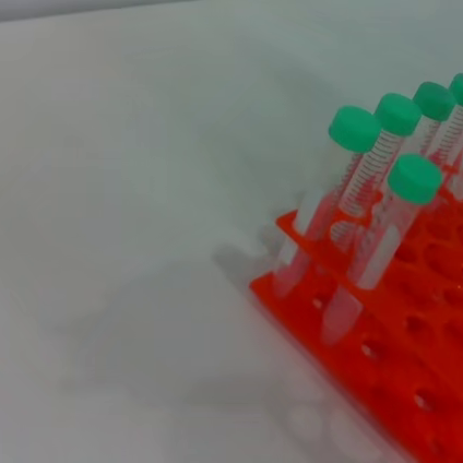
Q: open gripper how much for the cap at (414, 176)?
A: The estimated width of the cap at (414, 176) is 2.0 cm.
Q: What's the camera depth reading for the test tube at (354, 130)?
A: Measured from the camera, the test tube at (354, 130) is 27.8 cm away.
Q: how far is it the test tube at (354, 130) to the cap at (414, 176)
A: Between the test tube at (354, 130) and the cap at (414, 176), the distance is 3.3 cm.
